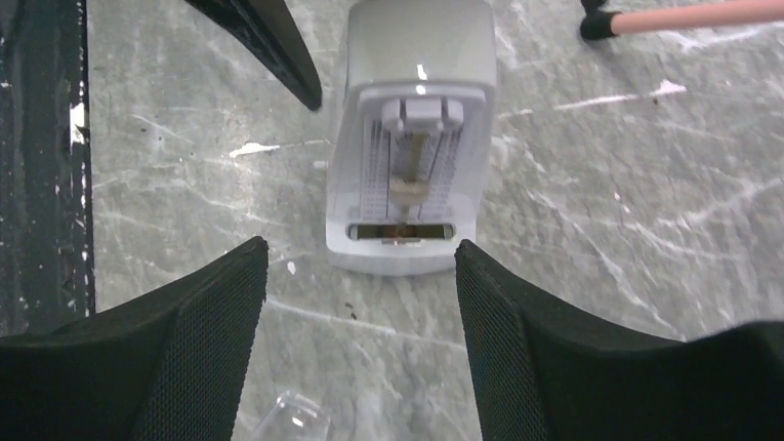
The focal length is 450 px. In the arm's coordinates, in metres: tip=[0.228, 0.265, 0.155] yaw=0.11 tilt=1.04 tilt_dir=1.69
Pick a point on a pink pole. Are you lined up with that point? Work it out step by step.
Pink pole: at (779, 7)
Spot straight below the gripper: (368, 256)
Offset right in the picture ≈ 0.201 m
Offset up in the picture ≈ 0.120 m
Picture right, in the arm's axes = (cos(yaw), sin(yaw)) = (cos(0.11), sin(0.11)) = (0.994, 0.110)
Picture up, in the arm's axes = (-sin(yaw), cos(yaw)) = (-0.110, 0.994)
Move = offset right * picture right + offset up * picture up = 0.201 * (0.994, 0.110) + 0.120 * (-0.110, 0.994) = (0.187, 0.141) m
Goal = tip + move = (0.228, 0.265) + (0.187, 0.141) = (0.415, 0.406) m
Distance to move = sqrt(0.187^2 + 0.141^2) = 0.234 m
Lined up (within 0.02 m)? 0.234 >= 0.02, so no
